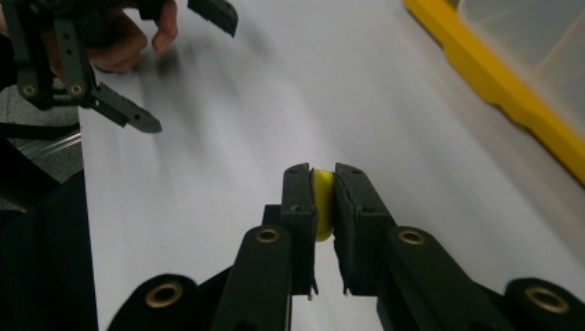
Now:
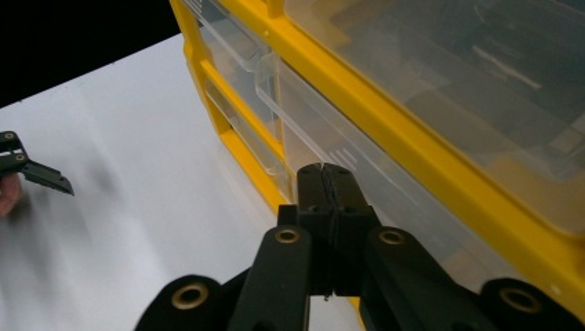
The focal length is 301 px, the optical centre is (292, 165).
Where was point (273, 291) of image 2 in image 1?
on the gripper
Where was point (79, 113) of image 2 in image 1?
out of view
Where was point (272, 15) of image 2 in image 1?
out of view
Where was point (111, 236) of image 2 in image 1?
[264, 100]
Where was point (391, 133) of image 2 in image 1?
out of view
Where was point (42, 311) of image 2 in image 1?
[193, 164]
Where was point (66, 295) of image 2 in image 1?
[217, 154]
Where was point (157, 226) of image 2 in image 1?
[320, 95]
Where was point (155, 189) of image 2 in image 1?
[315, 55]
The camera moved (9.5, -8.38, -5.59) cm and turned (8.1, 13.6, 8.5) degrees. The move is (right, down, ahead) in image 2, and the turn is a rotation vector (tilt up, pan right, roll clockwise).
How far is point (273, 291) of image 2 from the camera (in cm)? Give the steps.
In image 1: it moves with the camera, so can't triangulate
Estimated depth ≈ 5.2 cm
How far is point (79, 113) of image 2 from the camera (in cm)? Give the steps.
In image 1: out of view, so can't triangulate
Estimated depth ≈ 39.2 cm
